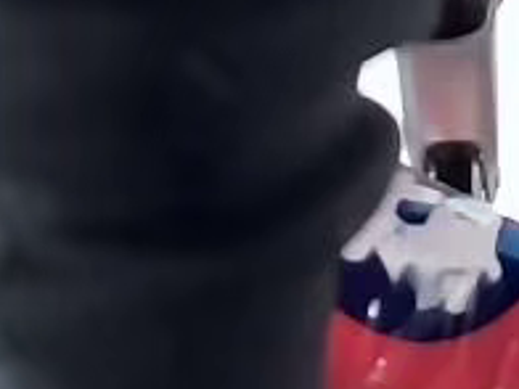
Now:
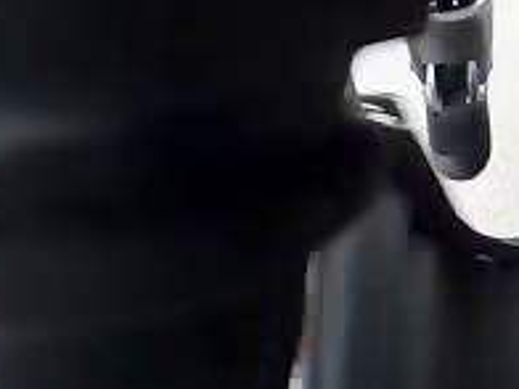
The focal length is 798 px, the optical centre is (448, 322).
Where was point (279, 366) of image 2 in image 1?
on the gripper
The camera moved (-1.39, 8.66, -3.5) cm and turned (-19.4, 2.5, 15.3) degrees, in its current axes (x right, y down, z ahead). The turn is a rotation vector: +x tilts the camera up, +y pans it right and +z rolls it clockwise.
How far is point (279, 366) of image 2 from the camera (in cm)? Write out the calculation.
Same point in image 1: it moves with the camera, so can't triangulate
Estimated depth ≈ 7.1 cm
